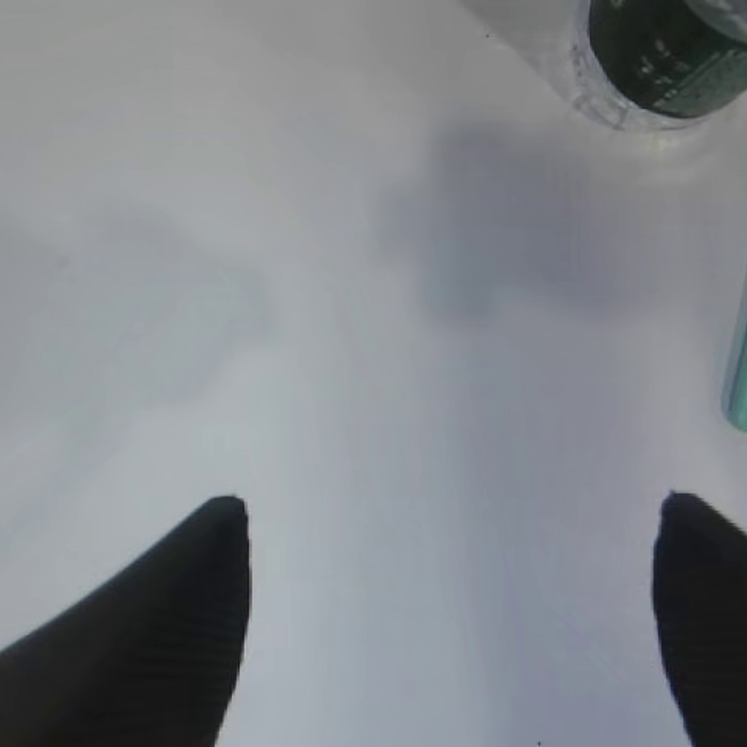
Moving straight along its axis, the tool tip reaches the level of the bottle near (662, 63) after 130mm.
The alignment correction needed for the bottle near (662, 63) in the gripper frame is 59mm to the right and 73mm up.
